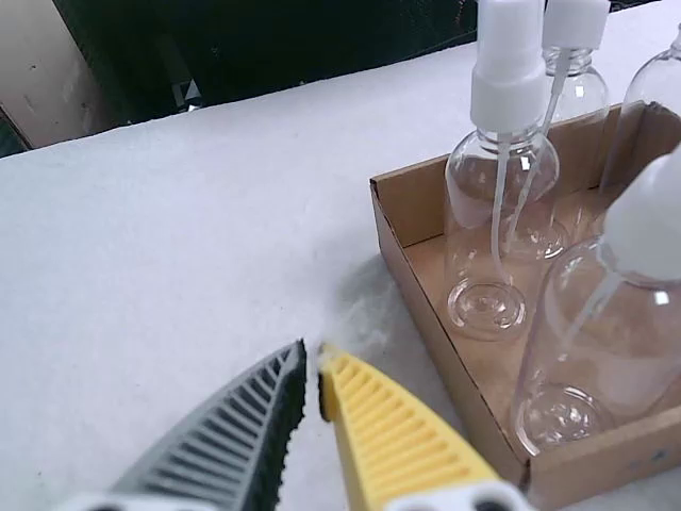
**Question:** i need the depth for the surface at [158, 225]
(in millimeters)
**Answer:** I'd say 311 mm.

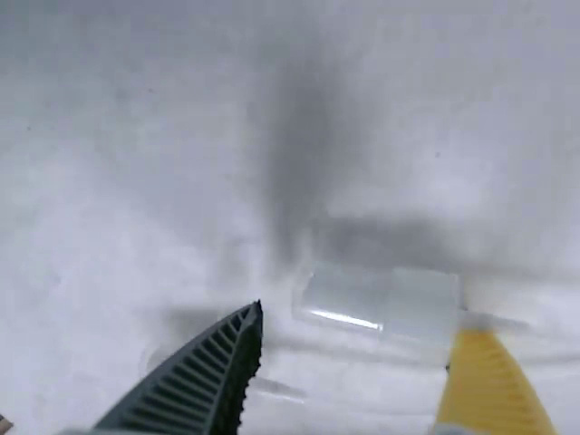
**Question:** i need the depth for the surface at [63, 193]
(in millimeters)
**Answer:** I'd say 136 mm.

